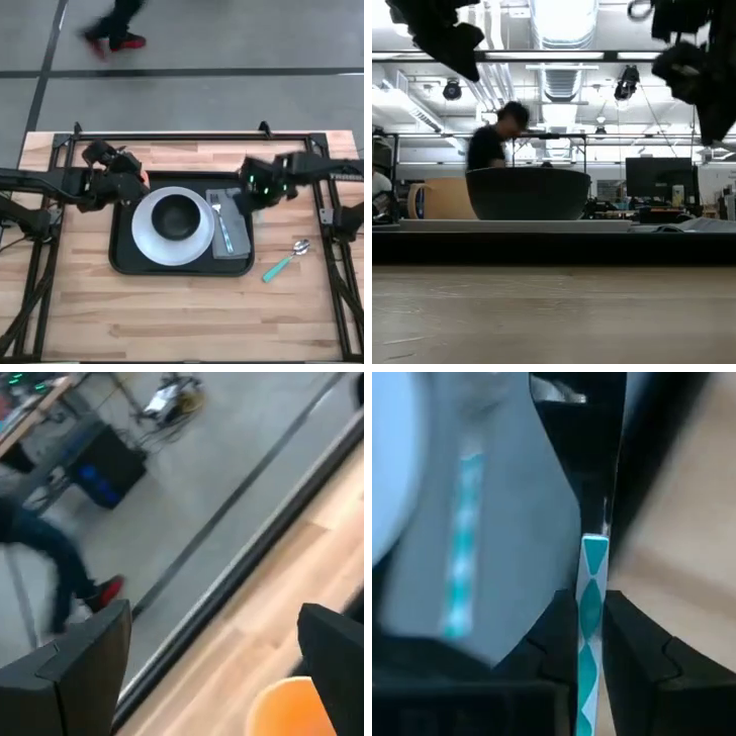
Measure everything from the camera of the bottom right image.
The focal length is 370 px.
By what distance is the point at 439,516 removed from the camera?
23.8 cm

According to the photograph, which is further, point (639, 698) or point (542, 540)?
point (542, 540)

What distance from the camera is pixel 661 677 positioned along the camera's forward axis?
0.200 ft

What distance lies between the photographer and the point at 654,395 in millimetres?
187

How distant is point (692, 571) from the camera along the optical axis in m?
0.219

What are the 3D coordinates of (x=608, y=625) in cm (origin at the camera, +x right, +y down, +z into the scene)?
(1.3, 1.7, 8.8)

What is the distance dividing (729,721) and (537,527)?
0.625 feet

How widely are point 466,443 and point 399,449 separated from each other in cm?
4.7

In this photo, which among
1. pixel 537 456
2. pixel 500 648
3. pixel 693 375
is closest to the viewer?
pixel 693 375

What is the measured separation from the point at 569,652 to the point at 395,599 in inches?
8.96

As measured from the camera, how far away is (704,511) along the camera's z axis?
0.679 ft

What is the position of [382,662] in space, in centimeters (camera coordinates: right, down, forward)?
(-13.0, 8.3, 28.4)

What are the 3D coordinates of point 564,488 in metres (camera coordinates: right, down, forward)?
(0.006, -0.038, 0.214)

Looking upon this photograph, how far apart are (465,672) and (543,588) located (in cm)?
9.2

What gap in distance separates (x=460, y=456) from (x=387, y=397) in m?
0.058

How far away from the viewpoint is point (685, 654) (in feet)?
0.225

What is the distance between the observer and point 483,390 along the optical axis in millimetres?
207

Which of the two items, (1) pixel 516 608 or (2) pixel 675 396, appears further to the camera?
(1) pixel 516 608

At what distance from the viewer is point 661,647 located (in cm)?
7.1

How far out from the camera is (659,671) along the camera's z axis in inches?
2.47

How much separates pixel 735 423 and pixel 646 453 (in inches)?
1.88

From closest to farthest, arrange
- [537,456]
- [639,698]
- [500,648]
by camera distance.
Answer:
[639,698] < [537,456] < [500,648]

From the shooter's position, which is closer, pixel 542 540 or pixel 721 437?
pixel 721 437
